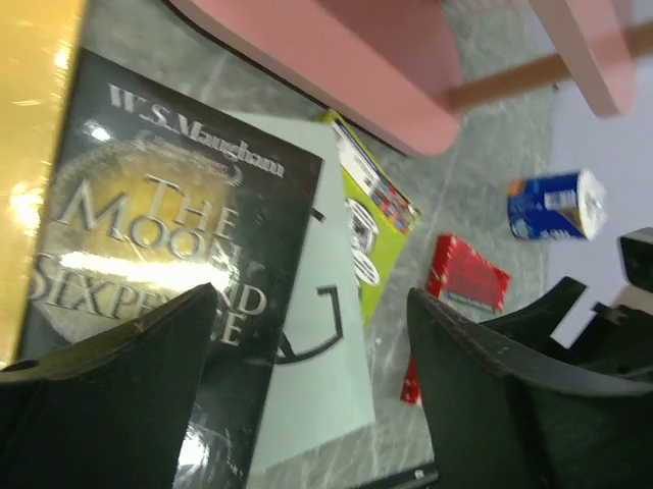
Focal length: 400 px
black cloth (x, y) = Black cloth not visible
pixel 606,43 distance from viewpoint = 26 centimeters
yellow book pixel = 31,153
